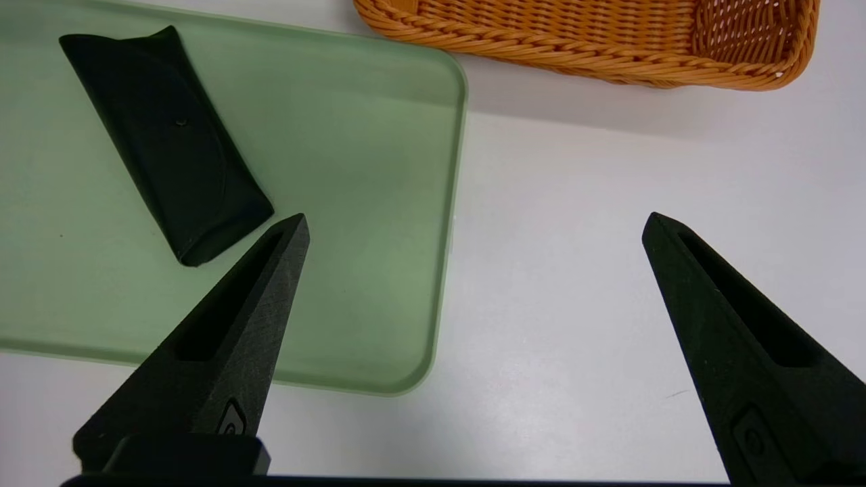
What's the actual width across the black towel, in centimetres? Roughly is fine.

7 cm, roughly.

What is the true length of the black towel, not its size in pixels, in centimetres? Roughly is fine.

About 17 cm, I think.

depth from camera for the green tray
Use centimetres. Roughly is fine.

Approximately 35 cm.

